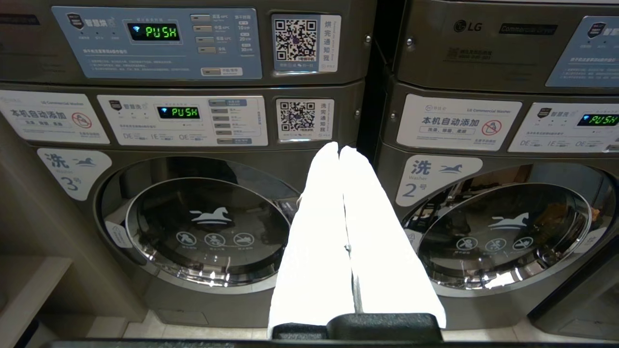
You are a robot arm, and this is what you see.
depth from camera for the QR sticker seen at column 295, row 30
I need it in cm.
46.6 cm
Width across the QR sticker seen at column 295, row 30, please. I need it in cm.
6.3 cm
